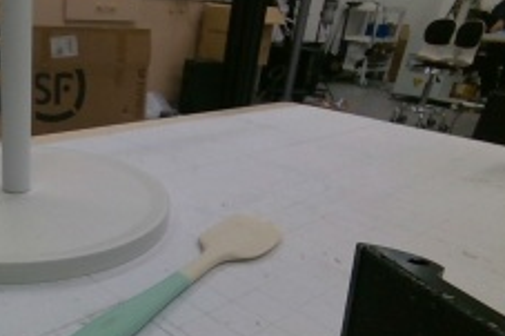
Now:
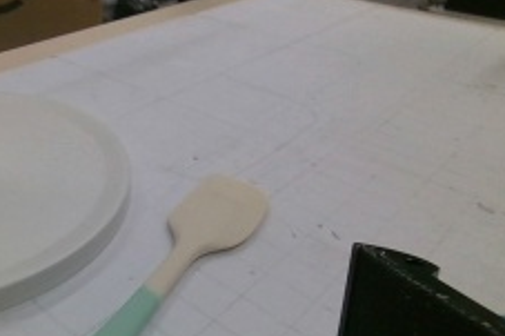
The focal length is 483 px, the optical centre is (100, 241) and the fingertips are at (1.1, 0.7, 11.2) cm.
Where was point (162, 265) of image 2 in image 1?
[192, 262]
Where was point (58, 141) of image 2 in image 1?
[112, 181]
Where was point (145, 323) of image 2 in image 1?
[177, 296]
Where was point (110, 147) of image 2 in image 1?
[154, 187]
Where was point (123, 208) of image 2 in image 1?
[163, 225]
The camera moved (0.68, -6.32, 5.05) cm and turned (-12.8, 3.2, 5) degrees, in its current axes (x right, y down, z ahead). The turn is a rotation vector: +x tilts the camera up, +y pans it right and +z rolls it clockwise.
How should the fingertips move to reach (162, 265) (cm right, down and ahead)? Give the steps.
In image 1: (192, 262)
Lens distortion: small
With the camera's turn undone = (192, 262) rotated by (12.8, -3.2, -5) degrees = (162, 146)
Parallax in y = 146 - 265 = -119 px
Pixels from centre = 146 - 241 = -95 px
Depth = (focal length · move down - pixels from centre · move ahead) / parallax = (483 · (-6.32) - (-95) · 5.05) / (-119) = (-3052.56 - (-479.75)) / (-119) = -2572.81 / (-119) = 21.6 cm
Right of the camera = (x - centre x) · depth / focal length = (162 - 100) · 21.6 / 483 = 2.8 cm
Down from the camera = (y - centre y) · depth / focal length = (265 - 241) · 21.6 / 483 = 1.1 cm
Offset = (right, down, depth) - fingertips = (2.8, 1.1, 21.6) - (1.1, 0.7, 11.2) = (1.7, 0.4, 10.4) cm
If I closed now, would that point be between the fingertips? no
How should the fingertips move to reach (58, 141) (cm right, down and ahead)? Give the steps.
In image 1: (112, 181)
Lens distortion: small
With the camera's turn undone = (112, 181) rotated by (12.8, -3.2, -5) degrees = (74, 67)
Parallax in y = 67 - 141 = -74 px
Pixels from centre = 67 - 241 = -174 px
Depth = (focal length · move down - pixels from centre · move ahead) / parallax = (483 · (-6.32) - (-174) · 5.05) / (-74) = (-3052.56 - (-878.7)) / (-74) = -2173.86 / (-74) = 29.4 cm
Right of the camera = (x - centre x) · depth / focal length = (58 - 100) · 29.4 / 483 = -2.6 cm
Down from the camera = (y - centre y) · depth / focal length = (141 - 241) · 29.4 / 483 = -6.1 cm
Offset = (right, down, depth) - fingertips = (-2.6, -6.1, 29.4) - (1.1, 0.7, 11.2) = (-3.7, -6.8, 18.2) cm
If I closed now, would that point be between the fingertips? no
